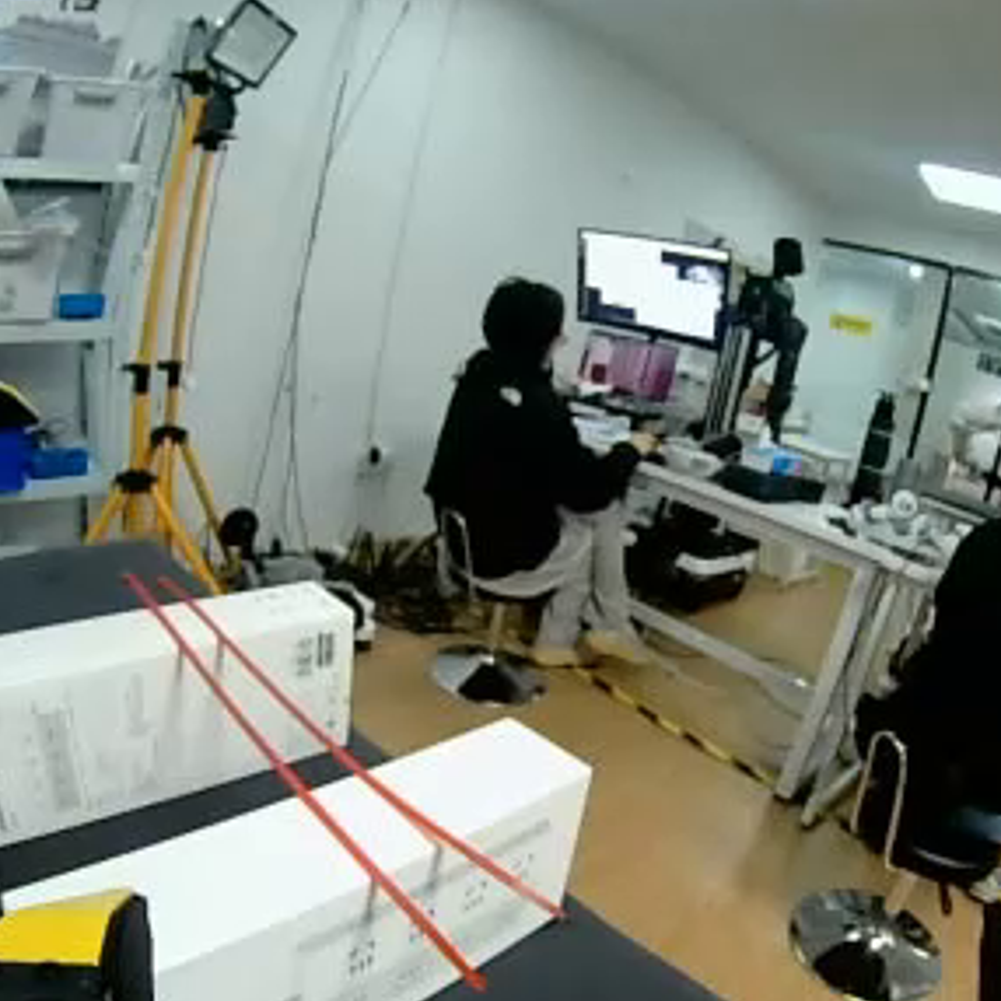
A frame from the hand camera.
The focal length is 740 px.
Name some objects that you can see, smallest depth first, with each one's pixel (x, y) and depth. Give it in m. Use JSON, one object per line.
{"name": "white storage bin", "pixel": [89, 120], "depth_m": 1.280}
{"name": "white desk", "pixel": [880, 582], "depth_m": 1.736}
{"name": "yellow tripod", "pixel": [141, 495], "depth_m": 1.746}
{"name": "computer monitor", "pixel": [670, 292], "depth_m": 2.363}

